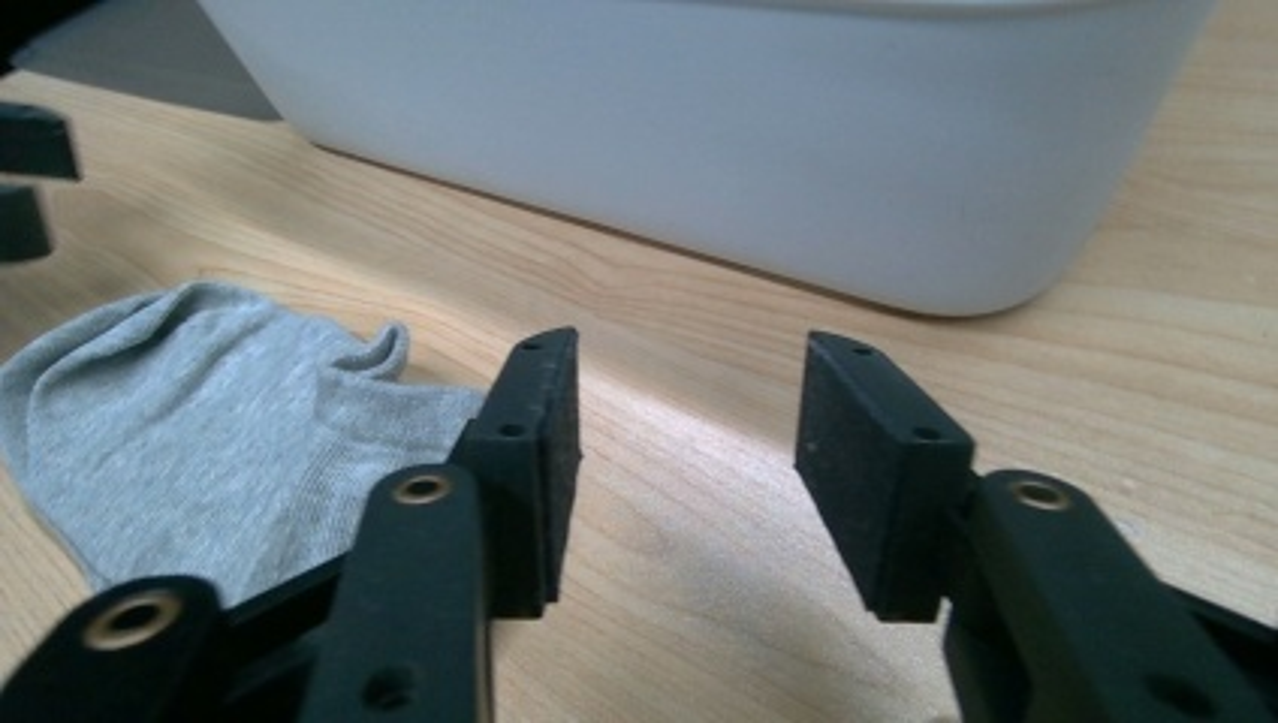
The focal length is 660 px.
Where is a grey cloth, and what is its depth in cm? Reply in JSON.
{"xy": [209, 420], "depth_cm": 17.4}
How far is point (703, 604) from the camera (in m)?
0.127
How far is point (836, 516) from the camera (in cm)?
8.5
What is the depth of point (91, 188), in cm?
28.8
